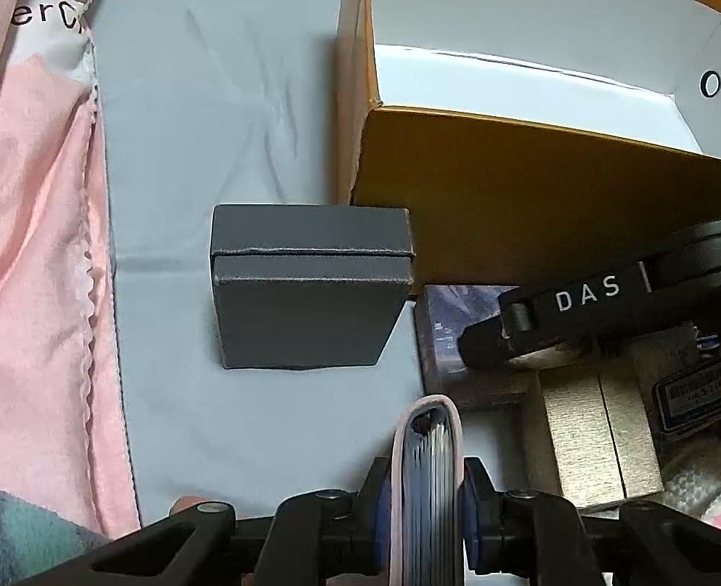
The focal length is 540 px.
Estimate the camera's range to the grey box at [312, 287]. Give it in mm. 190
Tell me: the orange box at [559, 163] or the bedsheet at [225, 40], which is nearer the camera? orange box
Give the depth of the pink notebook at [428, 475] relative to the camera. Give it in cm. 13.2
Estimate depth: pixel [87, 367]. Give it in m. 0.218
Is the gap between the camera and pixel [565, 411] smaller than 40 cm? Yes.
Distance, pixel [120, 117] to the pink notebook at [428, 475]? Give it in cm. 29.9
